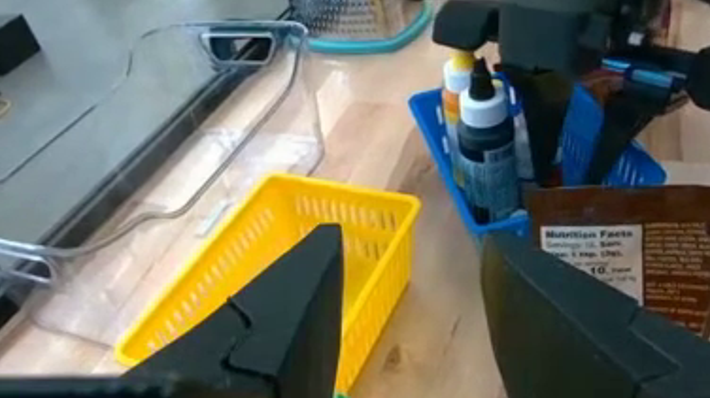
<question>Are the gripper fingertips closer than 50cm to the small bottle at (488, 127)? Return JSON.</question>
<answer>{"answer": true}</answer>
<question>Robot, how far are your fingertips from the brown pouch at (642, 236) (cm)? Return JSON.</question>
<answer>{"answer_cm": 17.5}</answer>
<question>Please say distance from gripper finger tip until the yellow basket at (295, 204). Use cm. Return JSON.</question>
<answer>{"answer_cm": 29.7}</answer>
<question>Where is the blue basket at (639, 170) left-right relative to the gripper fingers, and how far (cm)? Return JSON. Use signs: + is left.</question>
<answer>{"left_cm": -15.2}</answer>
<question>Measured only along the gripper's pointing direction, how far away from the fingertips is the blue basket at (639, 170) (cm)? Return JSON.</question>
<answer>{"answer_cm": 23.0}</answer>
